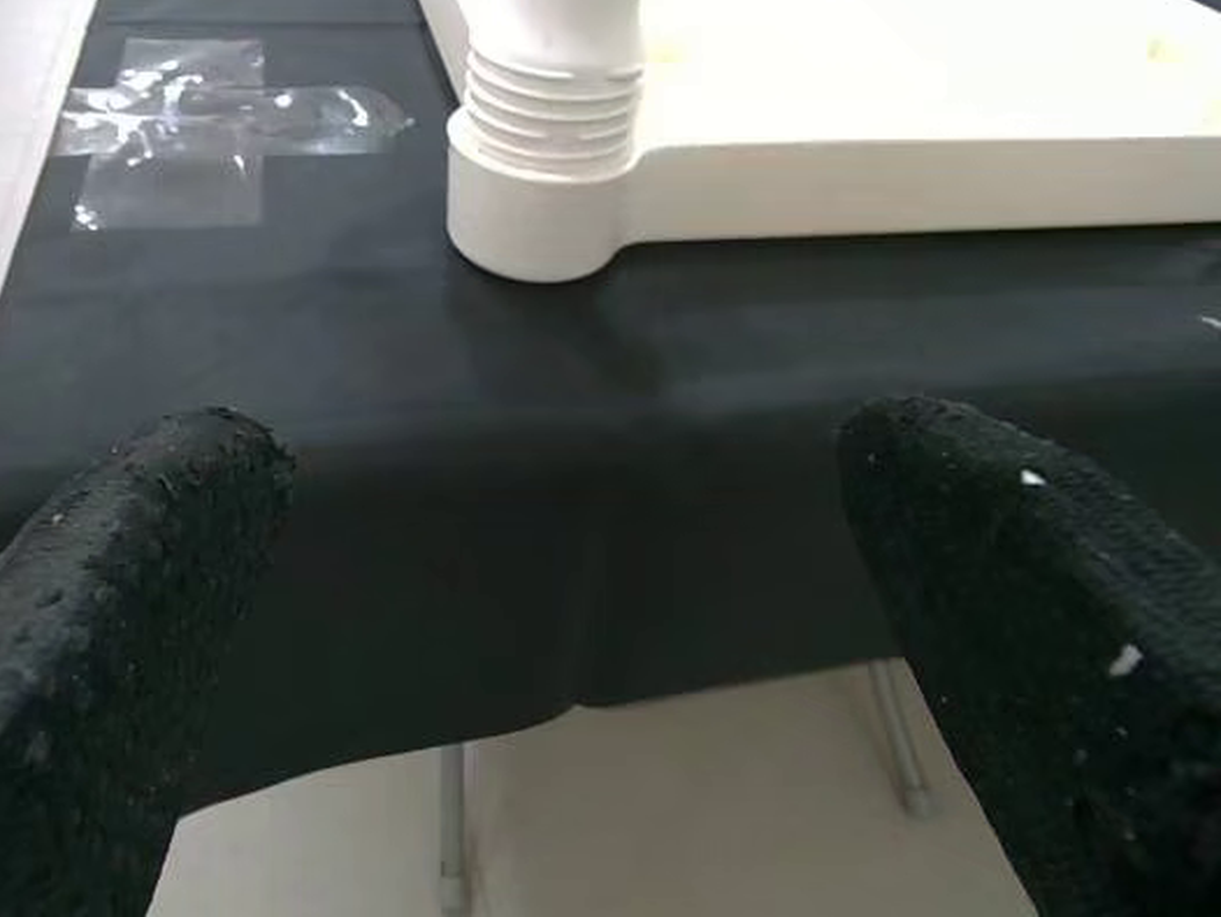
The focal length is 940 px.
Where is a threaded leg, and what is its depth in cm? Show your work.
Pixel: (572, 35)
Edge pixels: (470, 27), (641, 47)
Apparent size = √((641 − 470)² + (47 − 27)²) = 172 px
True size ≈ 4.6 cm
Depth = focal length × true size / apparent size = 940 × 4.6 / 172 = 25.1 cm
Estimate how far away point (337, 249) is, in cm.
29.3
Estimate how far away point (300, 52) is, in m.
0.410
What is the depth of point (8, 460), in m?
0.218
